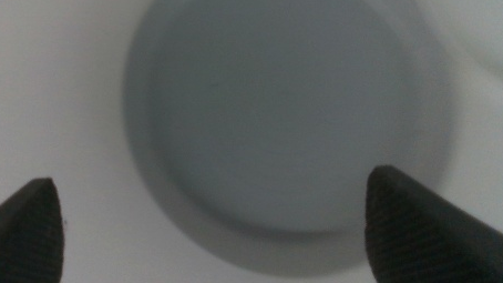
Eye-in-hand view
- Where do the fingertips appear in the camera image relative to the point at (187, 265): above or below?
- Above.
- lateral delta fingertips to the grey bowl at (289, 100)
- 4.8 centimetres to the right.
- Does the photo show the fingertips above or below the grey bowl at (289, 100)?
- Below.
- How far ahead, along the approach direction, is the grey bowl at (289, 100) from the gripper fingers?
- 16.9 centimetres.
